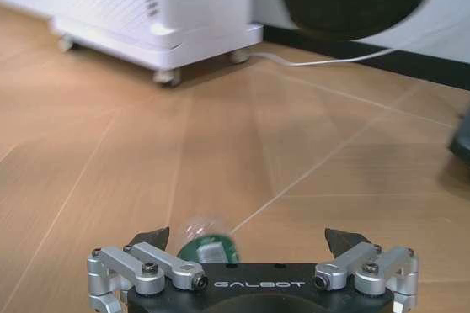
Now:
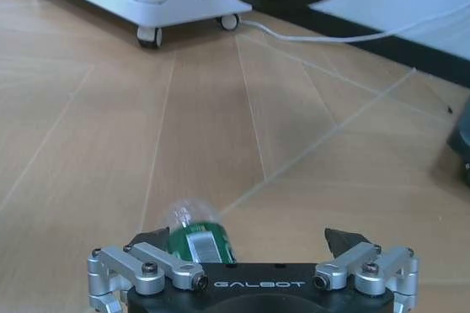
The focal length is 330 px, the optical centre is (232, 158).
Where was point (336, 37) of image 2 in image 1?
[343, 58]
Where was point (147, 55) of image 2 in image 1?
[167, 95]
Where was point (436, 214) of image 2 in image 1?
[444, 217]
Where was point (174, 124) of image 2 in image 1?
[192, 154]
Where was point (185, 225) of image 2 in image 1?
[198, 238]
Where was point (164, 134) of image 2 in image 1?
[183, 163]
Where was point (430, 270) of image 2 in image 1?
[437, 270]
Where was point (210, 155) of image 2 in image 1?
[225, 178]
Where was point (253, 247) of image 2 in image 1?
[265, 258]
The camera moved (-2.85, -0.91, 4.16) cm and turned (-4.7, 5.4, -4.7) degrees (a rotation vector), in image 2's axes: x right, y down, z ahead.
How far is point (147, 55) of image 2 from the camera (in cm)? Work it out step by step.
Same point in image 1: (167, 95)
Lens distortion: small
Corrected for the turn = (167, 95) rotated by (4.7, -5.4, 4.7) degrees = (139, 58)
Parallax in x = 139 - 147 = -8 px, too small to triangulate
Depth ~ 66.9 cm
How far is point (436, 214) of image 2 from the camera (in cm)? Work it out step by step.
Same point in image 1: (444, 217)
Lens distortion: small
Corrected for the turn = (444, 217) rotated by (4.7, -5.4, 4.7) degrees = (396, 202)
Parallax in x = 396 - 436 = -40 px
Pixels from centre = 396 - 232 = 164 px
Depth = (focal length * move right - pixels from centre * move ahead) / parallax = (330 * (-2.85) - 164 * 4.16) / (-40) = (-940.5 - 682.24) / (-40) = -1622.74 / (-40) = 40.6 cm
